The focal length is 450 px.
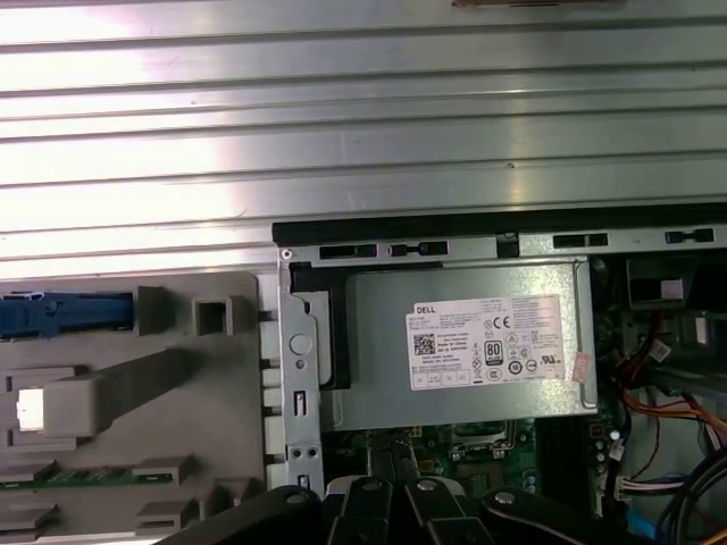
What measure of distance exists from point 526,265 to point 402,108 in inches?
8.60

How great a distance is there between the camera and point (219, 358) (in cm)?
36.7

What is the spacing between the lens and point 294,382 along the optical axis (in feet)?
0.666

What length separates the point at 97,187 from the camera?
0.375 metres

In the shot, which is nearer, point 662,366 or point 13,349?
point 662,366

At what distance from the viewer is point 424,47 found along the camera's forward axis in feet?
1.262

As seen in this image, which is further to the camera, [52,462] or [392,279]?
[52,462]

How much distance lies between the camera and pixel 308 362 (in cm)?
20.4

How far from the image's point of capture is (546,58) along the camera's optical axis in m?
0.387

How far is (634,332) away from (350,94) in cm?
30.8

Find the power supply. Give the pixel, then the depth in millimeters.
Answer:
(477, 345), 220 millimeters

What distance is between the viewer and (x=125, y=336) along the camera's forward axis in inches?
14.32

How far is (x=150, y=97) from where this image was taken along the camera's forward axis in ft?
1.242

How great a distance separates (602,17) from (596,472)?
385 millimetres

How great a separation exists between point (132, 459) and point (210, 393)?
82 millimetres

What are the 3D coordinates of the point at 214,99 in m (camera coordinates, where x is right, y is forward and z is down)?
(-0.127, 0.380, -0.152)

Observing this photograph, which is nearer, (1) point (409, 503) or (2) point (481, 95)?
(1) point (409, 503)

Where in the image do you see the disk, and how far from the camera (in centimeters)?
(56, 316), 24.8 centimeters

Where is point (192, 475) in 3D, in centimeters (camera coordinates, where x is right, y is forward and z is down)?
(-13.9, 36.2, 16.1)
